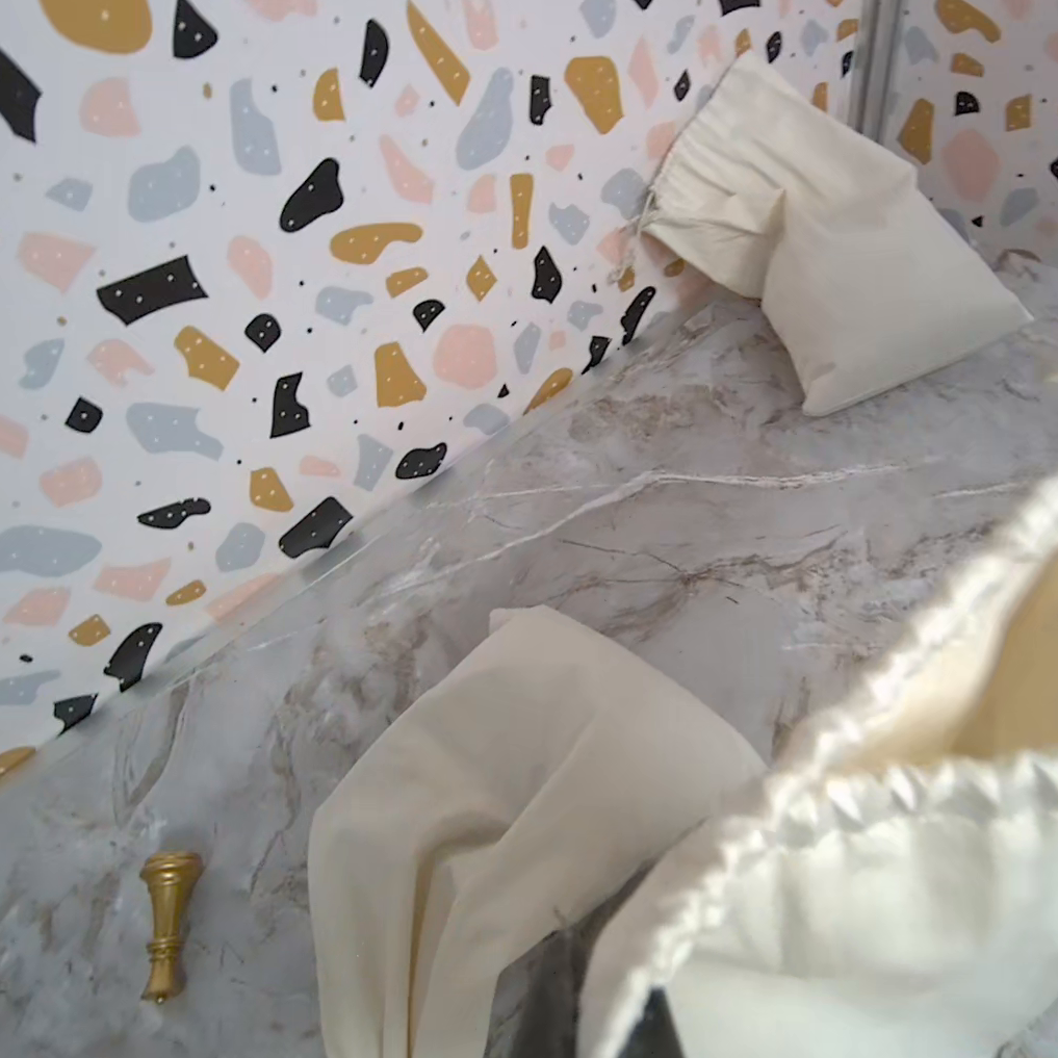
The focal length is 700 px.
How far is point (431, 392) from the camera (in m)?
0.55
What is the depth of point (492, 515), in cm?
53.3
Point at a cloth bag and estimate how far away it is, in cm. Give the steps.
Position in the image: (786, 206)
Edge pixels: (699, 110), (930, 371)
Span in the image = √((930 − 699)² + (371 − 110)²) = 349 px
True span ≈ 27.9 cm
Depth = focal length × true span / span in the image = 700 × 27.9 / 349 = 56.0 cm
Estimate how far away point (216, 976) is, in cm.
36.2
